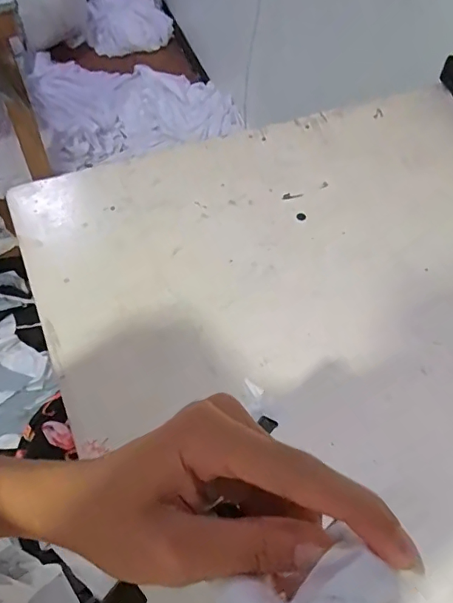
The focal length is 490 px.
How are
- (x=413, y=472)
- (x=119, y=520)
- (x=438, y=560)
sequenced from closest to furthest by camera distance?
(x=119, y=520) → (x=438, y=560) → (x=413, y=472)

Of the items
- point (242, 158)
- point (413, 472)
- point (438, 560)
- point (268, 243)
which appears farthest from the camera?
point (242, 158)

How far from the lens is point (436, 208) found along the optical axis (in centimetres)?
78.4

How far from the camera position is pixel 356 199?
771 millimetres

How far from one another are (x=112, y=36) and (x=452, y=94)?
2077 mm

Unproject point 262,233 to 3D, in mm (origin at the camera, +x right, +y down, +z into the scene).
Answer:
(51, -97, 721)

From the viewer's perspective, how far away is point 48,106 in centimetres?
175.3

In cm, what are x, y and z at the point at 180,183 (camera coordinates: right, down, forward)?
(-7.0, -17.4, 74.6)

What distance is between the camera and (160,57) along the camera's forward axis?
98.81 inches

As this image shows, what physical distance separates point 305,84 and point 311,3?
0.232 meters

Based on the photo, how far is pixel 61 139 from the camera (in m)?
1.820

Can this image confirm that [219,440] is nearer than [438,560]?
Yes

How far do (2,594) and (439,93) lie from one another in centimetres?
99.1

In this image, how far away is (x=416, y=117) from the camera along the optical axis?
88.7 centimetres

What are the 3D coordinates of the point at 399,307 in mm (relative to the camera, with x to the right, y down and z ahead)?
(235, 11, 673)

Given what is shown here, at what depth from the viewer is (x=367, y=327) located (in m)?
0.650

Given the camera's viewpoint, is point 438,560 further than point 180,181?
No

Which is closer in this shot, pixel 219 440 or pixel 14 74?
pixel 219 440

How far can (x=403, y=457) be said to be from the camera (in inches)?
21.90

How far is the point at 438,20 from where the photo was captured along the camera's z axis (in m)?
1.811

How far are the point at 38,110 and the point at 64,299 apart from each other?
1.379m

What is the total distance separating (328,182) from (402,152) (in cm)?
15.7

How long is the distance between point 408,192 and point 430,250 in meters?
0.114
